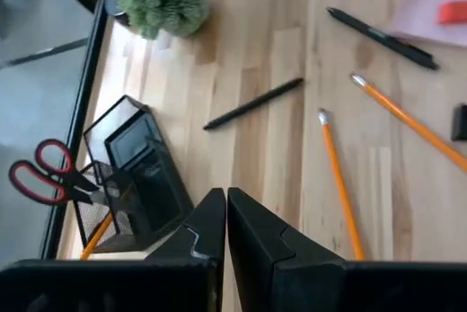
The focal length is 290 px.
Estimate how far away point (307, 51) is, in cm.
36.6
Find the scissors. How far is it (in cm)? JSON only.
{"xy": [71, 180], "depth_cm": 34.0}
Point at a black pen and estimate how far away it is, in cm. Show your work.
Location: (409, 50)
Endpoints: (327, 10), (438, 66)
Apparent size = sqrt((438 - 327)^2 + (66 - 10)^2) = 124 px
Real size: about 14.1 cm
Depth = focal length * real size / apparent size = 290 * 14.1 / 124 = 33.0 cm
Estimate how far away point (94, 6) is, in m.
0.645
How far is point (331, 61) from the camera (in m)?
0.347
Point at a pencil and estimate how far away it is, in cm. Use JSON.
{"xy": [322, 115], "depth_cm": 33.3}
